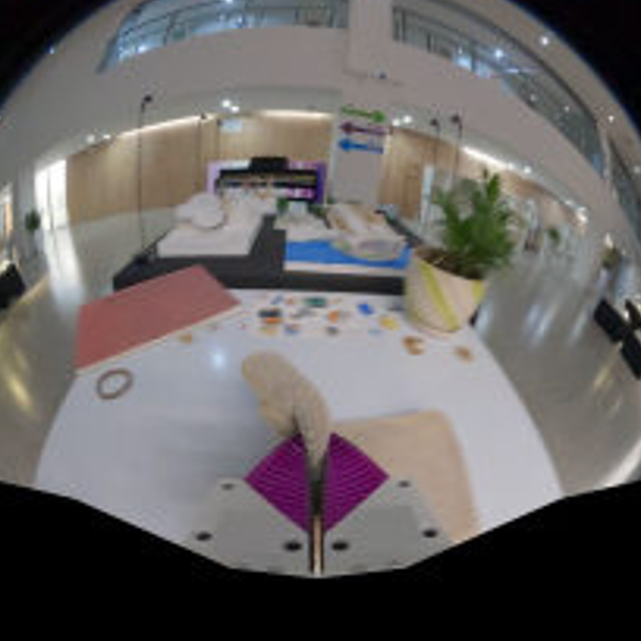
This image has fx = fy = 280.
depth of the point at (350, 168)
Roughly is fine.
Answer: Roughly 121 inches.
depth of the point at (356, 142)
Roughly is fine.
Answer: Roughly 114 inches.
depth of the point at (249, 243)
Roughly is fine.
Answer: Roughly 36 inches.
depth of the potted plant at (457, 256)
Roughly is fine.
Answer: Roughly 18 inches.
